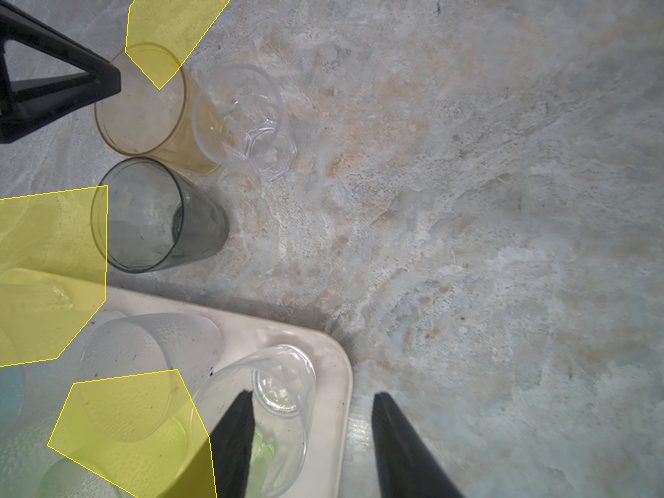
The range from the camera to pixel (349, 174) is 242mm.
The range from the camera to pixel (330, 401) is 232mm.
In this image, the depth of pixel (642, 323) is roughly 210mm.
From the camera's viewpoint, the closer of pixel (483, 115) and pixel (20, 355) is pixel (20, 355).
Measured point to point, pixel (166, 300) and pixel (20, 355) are 98mm apart.
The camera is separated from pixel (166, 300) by 249mm.
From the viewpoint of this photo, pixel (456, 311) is 226mm away.
